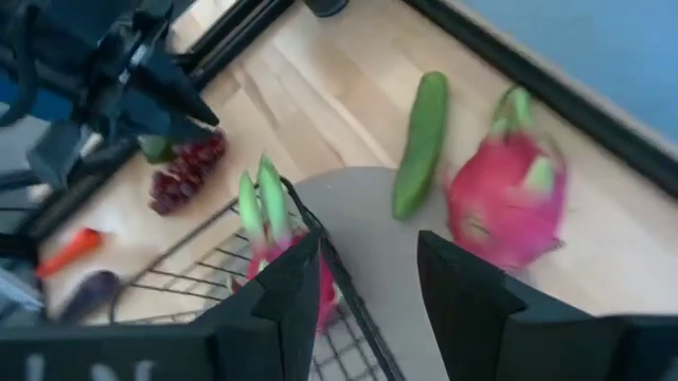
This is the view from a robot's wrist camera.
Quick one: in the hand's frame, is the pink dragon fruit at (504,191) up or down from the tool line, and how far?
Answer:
down 3.5 centimeters
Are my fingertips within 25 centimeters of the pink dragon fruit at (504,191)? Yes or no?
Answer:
yes
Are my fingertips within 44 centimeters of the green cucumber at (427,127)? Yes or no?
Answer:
yes
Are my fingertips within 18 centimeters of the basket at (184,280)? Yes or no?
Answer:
no
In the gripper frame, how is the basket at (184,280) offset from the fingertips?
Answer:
left 21.1 centimeters; down 21.5 centimeters; forward 28.5 centimeters
